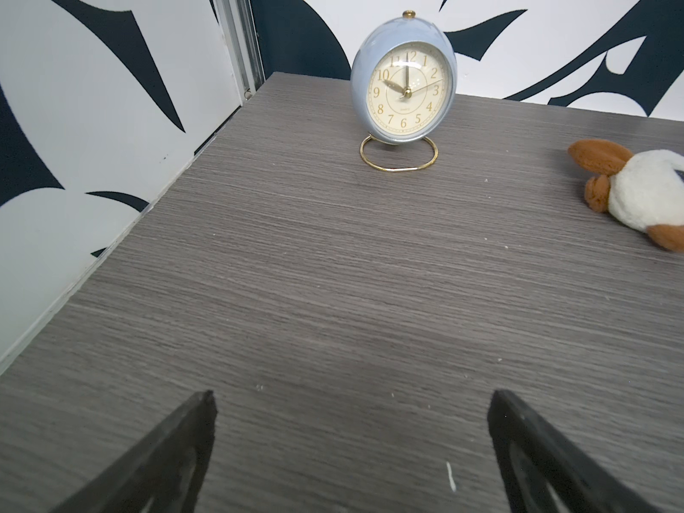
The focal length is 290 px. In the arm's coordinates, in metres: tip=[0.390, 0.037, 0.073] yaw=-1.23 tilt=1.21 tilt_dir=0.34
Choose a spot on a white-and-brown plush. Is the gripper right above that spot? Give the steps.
White-and-brown plush: at (653, 195)
Spot straight below the gripper: (346, 450)
Error right in the image ≈ 0.223 m
Error up in the image ≈ 0.139 m
Image right, in the arm's axes = (cos(yaw), sin(yaw)) = (cos(-1.23), sin(-1.23)) = (0.334, -0.942)
Image up, in the arm's axes = (-sin(yaw), cos(yaw)) = (0.942, 0.334)
Move = error right × image right + error up × image up = 0.223 × (0.334, -0.942) + 0.139 × (0.942, 0.334) = (0.205, -0.164) m
Target = tip + move = (0.390, 0.037) + (0.205, -0.164) = (0.595, -0.127) m
Distance to move = √(0.205² + (-0.164)²) = 0.263 m
Lined up (within 0.02 m)? 0.263 ≥ 0.02, so no
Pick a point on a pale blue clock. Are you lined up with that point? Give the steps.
Pale blue clock: at (405, 84)
Spot straight below the gripper: (346, 450)
Error right in the image ≈ 0.047 m
Error up in the image ≈ 0.218 m
Image right, in the arm's axes = (cos(yaw), sin(yaw)) = (cos(-1.23), sin(-1.23)) = (0.334, -0.942)
Image up, in the arm's axes = (-sin(yaw), cos(yaw)) = (0.942, 0.334)
Move = error right × image right + error up × image up = 0.047 × (0.334, -0.942) + 0.218 × (0.942, 0.334) = (0.221, 0.029) m
Target = tip + move = (0.390, 0.037) + (0.221, 0.029) = (0.611, 0.066) m
Distance to move = √(0.221² + 0.029²) = 0.223 m
Lined up (within 0.02 m)? 0.223 ≥ 0.02, so no
